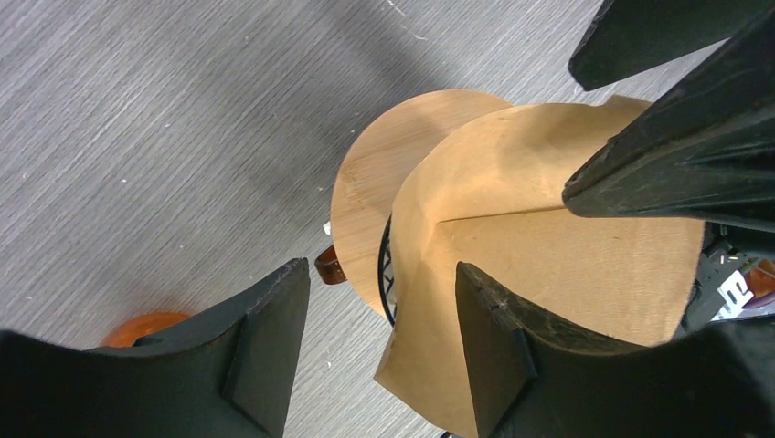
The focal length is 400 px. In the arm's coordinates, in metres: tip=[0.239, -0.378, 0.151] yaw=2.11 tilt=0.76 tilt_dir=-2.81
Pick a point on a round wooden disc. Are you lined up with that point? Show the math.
Round wooden disc: pixel (394, 143)
Spot straight below the gripper: (366, 249)
Error right in the image ≈ 0.013 m
Error up in the image ≈ 0.048 m
Image right, in the arm's axes = (cos(yaw), sin(yaw)) = (cos(2.11), sin(2.11)) = (-0.513, 0.858)
Image up, in the arm's axes = (-sin(yaw), cos(yaw)) = (-0.858, -0.513)
Move = error right × image right + error up × image up = 0.013 × (-0.513, 0.858) + 0.048 × (-0.858, -0.513) = (-0.048, -0.013) m
New position = tip + move = (0.239, -0.378) + (-0.048, -0.013) = (0.191, -0.391) m
Length of the move = √((-0.048)² + (-0.013)²) = 0.050 m
Lined up (within 0.02 m)? 0.050 ≥ 0.02, so no
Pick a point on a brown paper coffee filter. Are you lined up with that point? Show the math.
Brown paper coffee filter: pixel (604, 269)
Spot straight below the gripper: (366, 249)
Error right in the image ≈ 0.073 m
Error up in the image ≈ 0.003 m
Image right, in the arm's axes = (cos(yaw), sin(yaw)) = (cos(2.11), sin(2.11)) = (-0.513, 0.858)
Image up, in the arm's axes = (-sin(yaw), cos(yaw)) = (-0.858, -0.513)
Move = error right × image right + error up × image up = 0.073 × (-0.513, 0.858) + 0.003 × (-0.858, -0.513) = (-0.040, 0.061) m
New position = tip + move = (0.239, -0.378) + (-0.040, 0.061) = (0.199, -0.317) m
Length of the move = √((-0.040)² + 0.061²) = 0.073 m
Lined up (within 0.02 m)? 0.073 ≥ 0.02, so no
